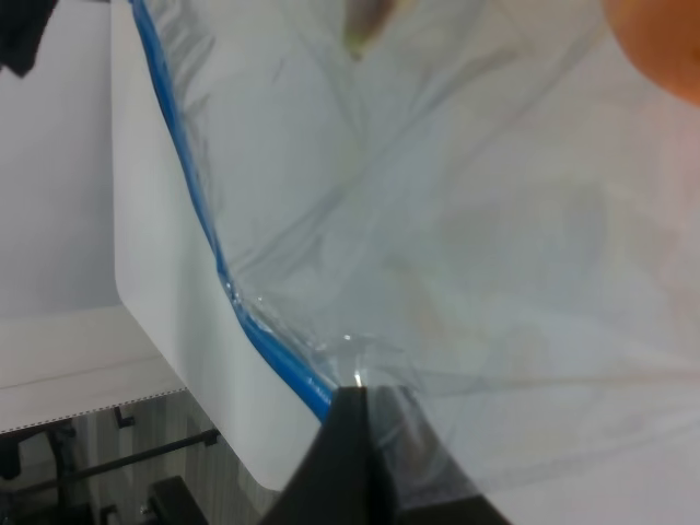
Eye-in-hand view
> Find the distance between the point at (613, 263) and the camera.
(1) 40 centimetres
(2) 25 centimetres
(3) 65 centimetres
2
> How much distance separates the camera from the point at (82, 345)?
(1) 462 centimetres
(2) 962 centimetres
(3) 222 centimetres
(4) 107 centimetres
4
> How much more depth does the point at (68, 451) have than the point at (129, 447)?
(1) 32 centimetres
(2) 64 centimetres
2
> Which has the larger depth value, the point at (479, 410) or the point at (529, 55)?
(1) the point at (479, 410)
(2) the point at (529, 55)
1
